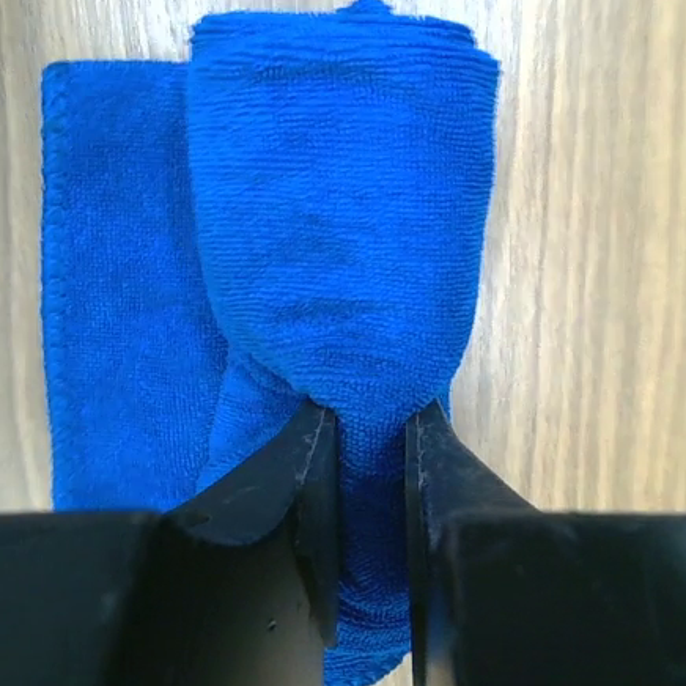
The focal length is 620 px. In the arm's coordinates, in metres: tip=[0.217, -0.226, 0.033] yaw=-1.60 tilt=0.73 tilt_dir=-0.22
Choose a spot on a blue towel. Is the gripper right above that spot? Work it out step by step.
Blue towel: pixel (276, 195)
Spot straight below the gripper: (376, 398)
Error right in the picture ≈ -0.021 m
Error up in the picture ≈ 0.046 m
Picture right, in the arm's axes = (cos(yaw), sin(yaw)) = (cos(-1.60), sin(-1.60)) = (-0.029, -1.000)
Picture up, in the arm's axes = (-sin(yaw), cos(yaw)) = (1.000, -0.029)
Move = error right × picture right + error up × picture up = -0.021 × (-0.029, -1.000) + 0.046 × (1.000, -0.029) = (0.047, 0.020) m
Target = tip + move = (0.217, -0.226) + (0.047, 0.020) = (0.264, -0.206) m
Length of the move = √(0.047² + 0.020²) = 0.051 m
Lined up (within 0.02 m)? 0.051 ≥ 0.02, so no
